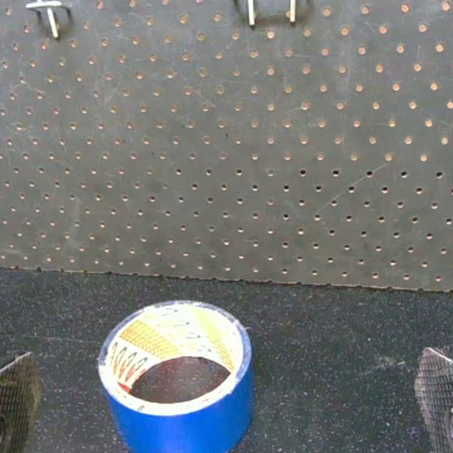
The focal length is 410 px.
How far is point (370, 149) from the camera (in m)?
0.313
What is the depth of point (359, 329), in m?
0.320
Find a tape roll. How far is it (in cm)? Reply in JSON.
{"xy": [178, 329], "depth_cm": 28.7}
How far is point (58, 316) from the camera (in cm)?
35.4
